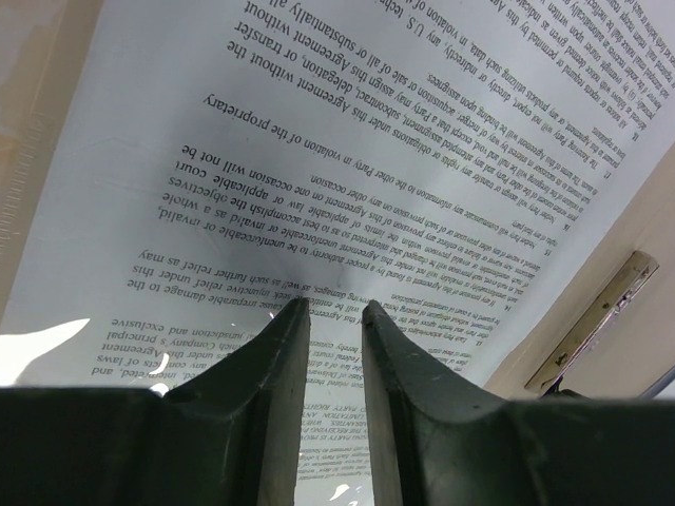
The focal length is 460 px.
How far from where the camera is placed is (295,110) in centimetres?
11.4

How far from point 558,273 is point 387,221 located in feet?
0.366

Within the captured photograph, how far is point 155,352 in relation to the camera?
134 millimetres

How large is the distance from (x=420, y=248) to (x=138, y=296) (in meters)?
0.093

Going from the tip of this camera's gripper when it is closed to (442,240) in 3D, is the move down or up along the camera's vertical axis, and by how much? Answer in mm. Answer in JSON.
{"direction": "up", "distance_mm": 24}

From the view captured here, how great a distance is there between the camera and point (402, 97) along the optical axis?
0.415ft

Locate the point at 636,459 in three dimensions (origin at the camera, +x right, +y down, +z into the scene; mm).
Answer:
(20, 14, 31)

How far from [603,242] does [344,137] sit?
0.527ft

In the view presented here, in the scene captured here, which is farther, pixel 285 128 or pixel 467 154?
pixel 467 154

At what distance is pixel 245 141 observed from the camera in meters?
0.113

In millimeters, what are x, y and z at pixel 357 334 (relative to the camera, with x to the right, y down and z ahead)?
(7, 31, 171)

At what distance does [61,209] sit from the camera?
10.1 centimetres

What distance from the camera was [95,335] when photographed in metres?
0.122

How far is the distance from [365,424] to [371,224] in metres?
0.106

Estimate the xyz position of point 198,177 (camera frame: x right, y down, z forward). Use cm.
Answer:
(-3.4, -1.9, 11.2)

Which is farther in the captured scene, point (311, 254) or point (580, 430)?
point (311, 254)

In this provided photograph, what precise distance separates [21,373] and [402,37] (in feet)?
0.436

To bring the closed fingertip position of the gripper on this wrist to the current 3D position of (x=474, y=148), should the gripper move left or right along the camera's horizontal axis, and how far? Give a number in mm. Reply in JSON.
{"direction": "right", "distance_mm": 47}

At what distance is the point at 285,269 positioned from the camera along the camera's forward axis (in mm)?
139

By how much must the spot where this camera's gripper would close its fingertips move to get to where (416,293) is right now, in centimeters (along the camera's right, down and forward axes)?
(3.2, -0.4, 2.4)

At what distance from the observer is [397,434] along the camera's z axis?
0.070 meters

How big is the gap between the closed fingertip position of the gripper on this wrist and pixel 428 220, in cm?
4.6

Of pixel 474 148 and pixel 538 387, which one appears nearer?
pixel 474 148

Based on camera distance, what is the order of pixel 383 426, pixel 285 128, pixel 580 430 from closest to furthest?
pixel 580 430 < pixel 383 426 < pixel 285 128

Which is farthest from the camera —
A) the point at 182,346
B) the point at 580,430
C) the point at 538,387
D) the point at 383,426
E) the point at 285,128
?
the point at 538,387

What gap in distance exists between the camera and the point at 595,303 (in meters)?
0.249

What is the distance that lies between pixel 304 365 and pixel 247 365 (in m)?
0.056
